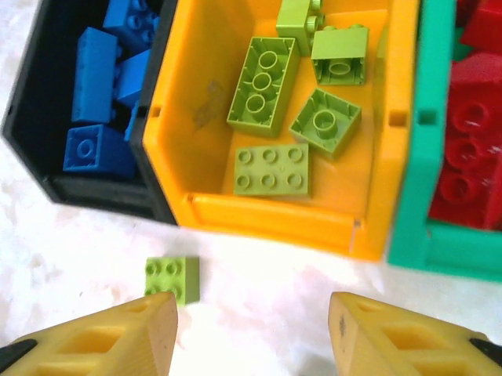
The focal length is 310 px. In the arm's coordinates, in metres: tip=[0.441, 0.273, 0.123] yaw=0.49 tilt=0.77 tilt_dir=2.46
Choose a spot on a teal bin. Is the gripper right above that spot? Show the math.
Teal bin: pixel (412, 157)
Where the gripper would land: (314, 288)
Error right in the image ~ 0.053 m
Error up in the image ~ 0.051 m
Image right, in the arm's axes = (cos(yaw), sin(yaw)) = (cos(0.49), sin(0.49)) = (0.882, 0.471)
Image up, in the arm's axes = (-sin(yaw), cos(yaw)) = (-0.471, 0.882)
Move = error right * image right + error up * image up = 0.053 * (0.882, 0.471) + 0.051 * (-0.471, 0.882) = (0.023, 0.070) m
New position = tip + move = (0.441, 0.273) + (0.023, 0.070) = (0.464, 0.343) m
Length of the move = sqrt(0.023**2 + 0.070**2) = 0.074 m
Lined up (within 0.02 m)? 0.074 >= 0.02, so no
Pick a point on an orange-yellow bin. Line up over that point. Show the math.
Orange-yellow bin: pixel (267, 215)
Where the gripper would land: (314, 288)
Error right in the image ~ -0.016 m
Error up in the image ~ 0.039 m
Image right, in the arm's axes = (cos(yaw), sin(yaw)) = (cos(0.49), sin(0.49)) = (0.882, 0.471)
Image up, in the arm's axes = (-sin(yaw), cos(yaw)) = (-0.471, 0.882)
Move = error right * image right + error up * image up = -0.016 * (0.882, 0.471) + 0.039 * (-0.471, 0.882) = (-0.032, 0.027) m
New position = tip + move = (0.441, 0.273) + (-0.032, 0.027) = (0.409, 0.300) m
Length of the move = sqrt((-0.032)**2 + 0.027**2) = 0.042 m
Lined up before moving (within 0.02 m)? 0.042 >= 0.02, so no
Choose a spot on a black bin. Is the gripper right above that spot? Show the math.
Black bin: pixel (95, 192)
Where the gripper would land: (314, 288)
Error right in the image ~ -0.141 m
Error up in the image ~ 0.064 m
Image right, in the arm's axes = (cos(yaw), sin(yaw)) = (cos(0.49), sin(0.49)) = (0.882, 0.471)
Image up, in the arm's axes = (-sin(yaw), cos(yaw)) = (-0.471, 0.882)
Move = error right * image right + error up * image up = -0.141 * (0.882, 0.471) + 0.064 * (-0.471, 0.882) = (-0.155, -0.010) m
New position = tip + move = (0.441, 0.273) + (-0.155, -0.010) = (0.286, 0.263) m
Length of the move = sqrt((-0.155)**2 + (-0.010)**2) = 0.155 m
Lined up (within 0.02 m)? 0.155 >= 0.02, so no
